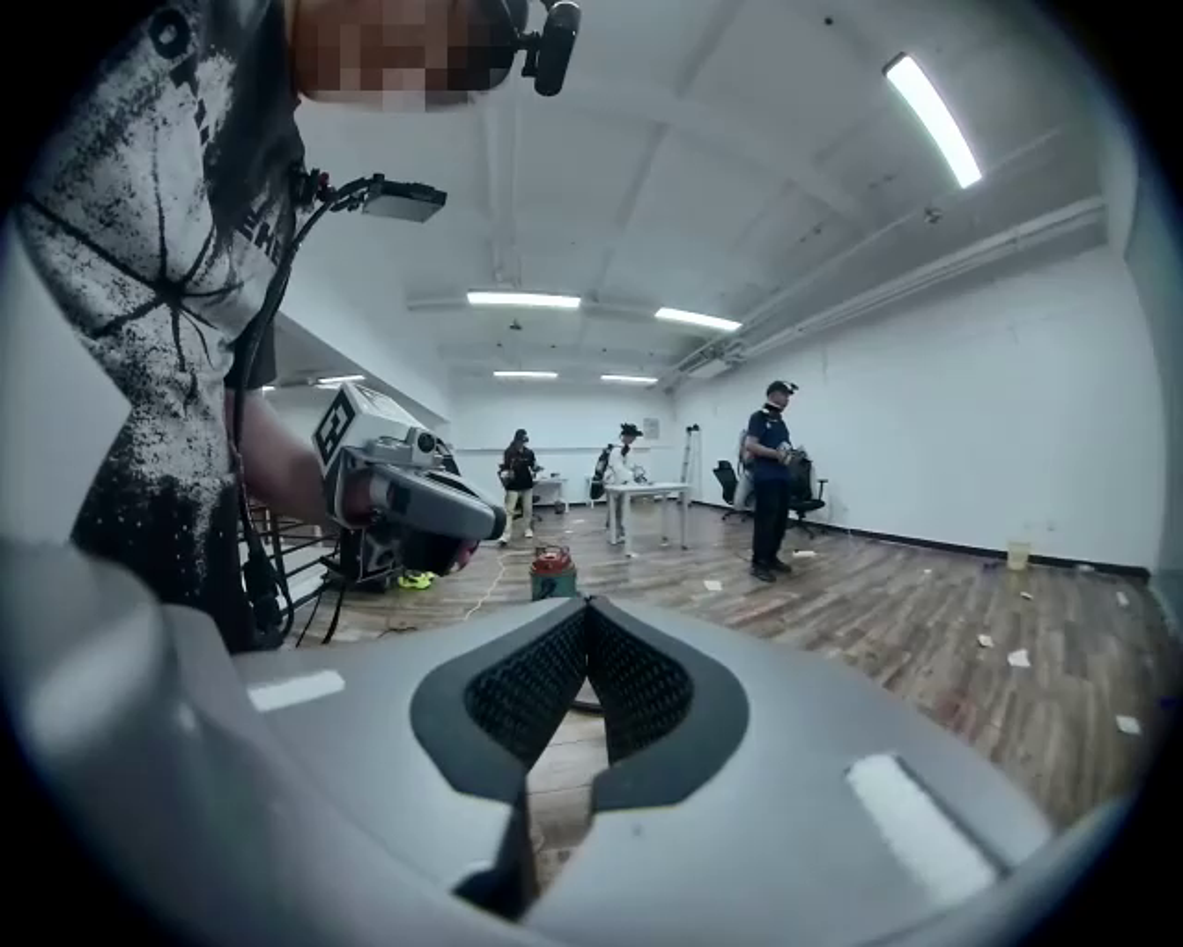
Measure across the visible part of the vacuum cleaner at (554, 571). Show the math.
True span ≈ 30.1 cm
Edges: (529, 574), (575, 570)
Span in pixels = sqrt((575 - 529)^2 + (574 - 570)^2) = 46 px
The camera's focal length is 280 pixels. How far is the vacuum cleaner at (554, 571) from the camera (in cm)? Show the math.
Depth = focal length * true span / span in pixels = 280 * 30.1 / 46 = 183.2 cm
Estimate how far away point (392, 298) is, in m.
2.778
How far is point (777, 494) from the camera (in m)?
2.169
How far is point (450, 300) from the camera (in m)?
3.550
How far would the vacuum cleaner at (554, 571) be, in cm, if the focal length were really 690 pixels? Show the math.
Depth = focal length * true span / span in pixels = 690 * 30.1 / 46 = 451.5 cm
